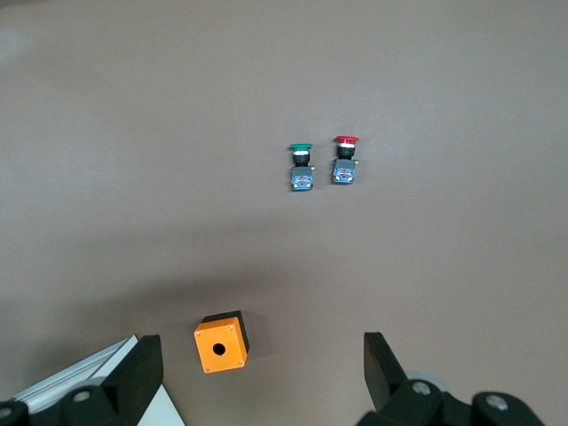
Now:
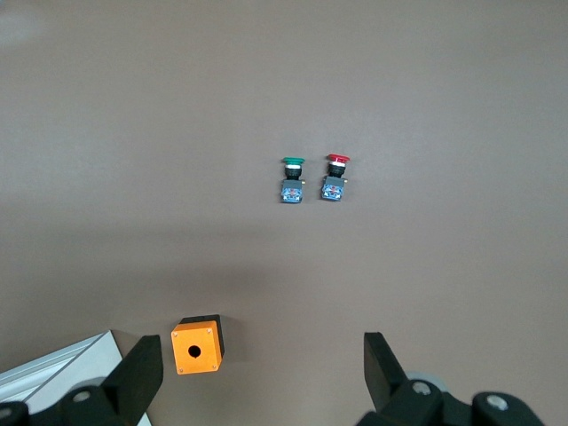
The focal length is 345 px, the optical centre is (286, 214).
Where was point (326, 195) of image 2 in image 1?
[337, 179]
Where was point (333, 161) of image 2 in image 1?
[341, 143]
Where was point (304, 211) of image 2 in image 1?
[317, 198]
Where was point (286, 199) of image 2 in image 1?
[296, 187]
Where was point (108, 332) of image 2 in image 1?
[133, 336]
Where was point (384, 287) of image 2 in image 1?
[407, 268]
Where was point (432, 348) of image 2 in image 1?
[462, 327]
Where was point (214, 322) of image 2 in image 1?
[235, 318]
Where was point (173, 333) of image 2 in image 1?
[196, 332]
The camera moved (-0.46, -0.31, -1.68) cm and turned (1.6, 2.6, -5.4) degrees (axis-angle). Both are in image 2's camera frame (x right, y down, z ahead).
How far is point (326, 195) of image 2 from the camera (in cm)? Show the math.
Same point in image 1: (337, 179)
Lens distortion: small
Corrected for the turn = (337, 179) rotated by (-1.6, -2.6, 5.4) degrees = (324, 193)
Shift in x = 324 - 326 = -2 px, too small to triangulate
Estimated depth ≈ 59.6 cm
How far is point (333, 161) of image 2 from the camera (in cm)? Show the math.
Same point in image 1: (341, 143)
Lens distortion: small
Corrected for the turn = (341, 143) rotated by (-1.6, -2.6, 5.4) degrees = (331, 158)
Shift in y = 158 - 161 = -3 px, too small to triangulate
Estimated depth ≈ 59.1 cm
